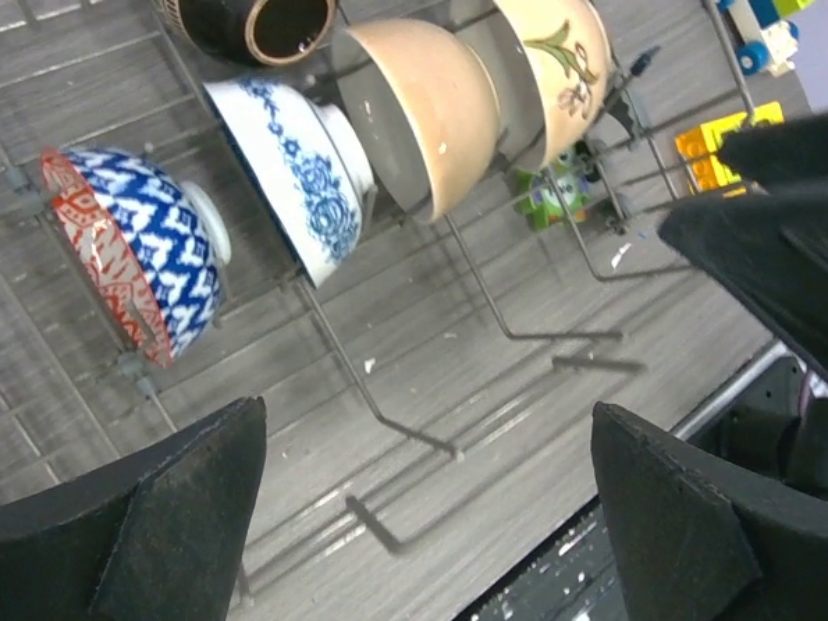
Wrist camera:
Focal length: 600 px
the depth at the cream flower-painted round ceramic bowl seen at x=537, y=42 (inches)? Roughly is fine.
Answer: approximately 12 inches
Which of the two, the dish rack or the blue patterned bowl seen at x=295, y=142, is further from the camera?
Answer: the dish rack
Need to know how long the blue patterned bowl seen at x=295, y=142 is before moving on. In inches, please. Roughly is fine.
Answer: approximately 4 inches
